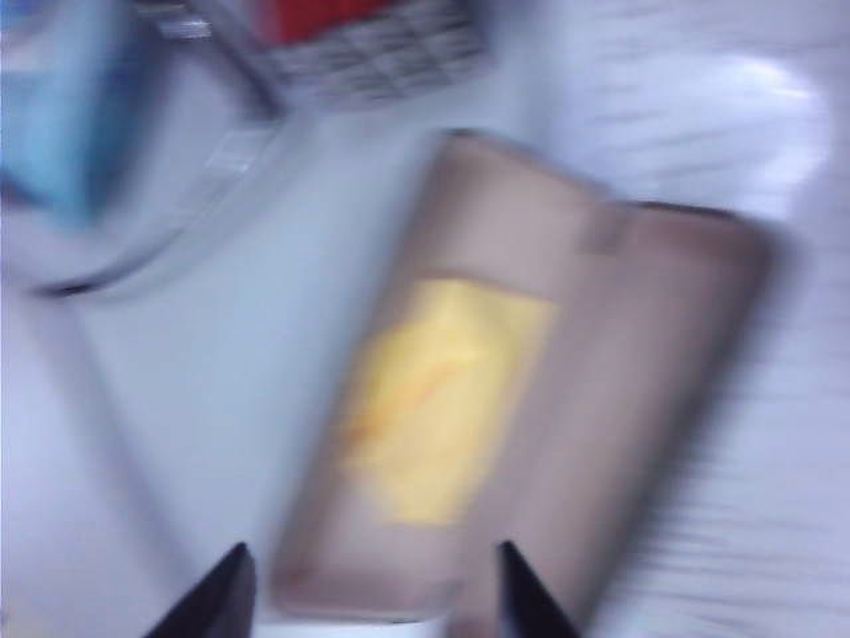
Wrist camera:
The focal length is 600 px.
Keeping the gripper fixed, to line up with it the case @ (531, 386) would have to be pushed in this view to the left.
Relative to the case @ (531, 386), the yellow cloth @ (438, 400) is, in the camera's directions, 3.2 cm to the left, 0.6 cm down and 0.3 cm forward.
